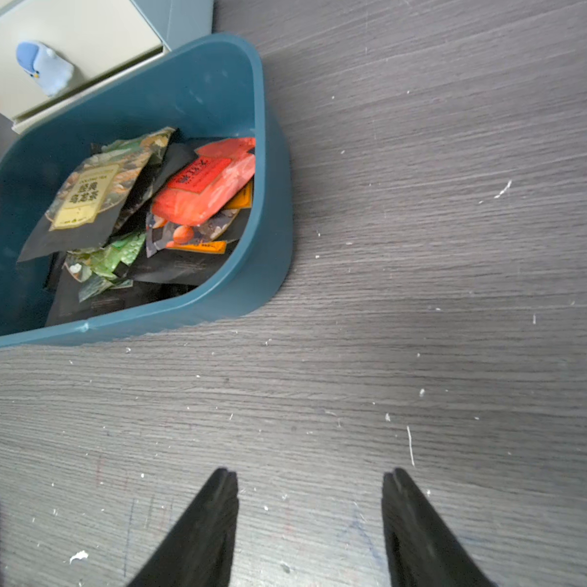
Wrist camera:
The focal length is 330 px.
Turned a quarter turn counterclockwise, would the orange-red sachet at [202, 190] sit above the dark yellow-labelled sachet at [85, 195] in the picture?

Yes.

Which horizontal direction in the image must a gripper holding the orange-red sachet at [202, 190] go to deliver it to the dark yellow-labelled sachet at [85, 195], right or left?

Left.

